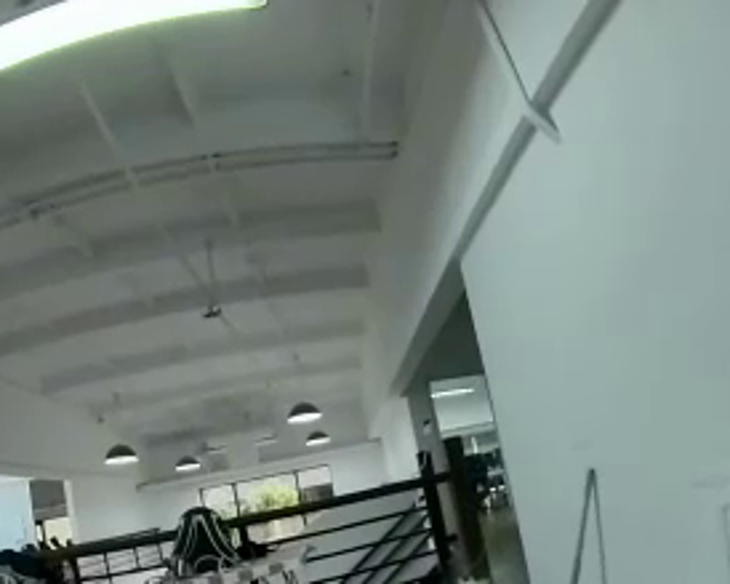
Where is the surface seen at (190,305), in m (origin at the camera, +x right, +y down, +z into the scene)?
(-2.009, 0.083, 4.810)

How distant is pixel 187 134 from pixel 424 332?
2118 millimetres

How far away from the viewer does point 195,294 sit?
4.852 m

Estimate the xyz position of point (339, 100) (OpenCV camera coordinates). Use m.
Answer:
(-0.201, -1.271, 2.795)

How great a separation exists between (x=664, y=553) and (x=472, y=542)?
81.36 inches

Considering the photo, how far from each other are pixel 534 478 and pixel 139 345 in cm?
549.6

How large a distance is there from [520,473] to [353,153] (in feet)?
8.054

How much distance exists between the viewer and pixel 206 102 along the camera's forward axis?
2.651 metres

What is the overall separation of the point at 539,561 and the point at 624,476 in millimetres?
778

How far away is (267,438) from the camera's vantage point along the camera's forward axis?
19.279ft

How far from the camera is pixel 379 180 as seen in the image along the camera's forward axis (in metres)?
3.686

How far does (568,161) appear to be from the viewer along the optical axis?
1137mm

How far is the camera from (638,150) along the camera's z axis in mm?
845

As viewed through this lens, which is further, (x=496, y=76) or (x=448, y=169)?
(x=448, y=169)

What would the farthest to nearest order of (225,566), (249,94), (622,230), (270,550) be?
(249,94)
(270,550)
(225,566)
(622,230)

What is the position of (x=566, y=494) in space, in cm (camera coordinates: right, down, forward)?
(66.8, 66.6, 112.2)

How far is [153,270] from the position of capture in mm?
4343

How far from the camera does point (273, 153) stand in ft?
9.765

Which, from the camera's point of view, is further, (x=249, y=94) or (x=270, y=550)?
(x=249, y=94)

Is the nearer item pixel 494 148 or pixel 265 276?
pixel 494 148

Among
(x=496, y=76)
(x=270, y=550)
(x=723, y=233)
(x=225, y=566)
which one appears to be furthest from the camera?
(x=270, y=550)

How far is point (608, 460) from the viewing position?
913 mm

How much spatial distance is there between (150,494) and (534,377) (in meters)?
6.479
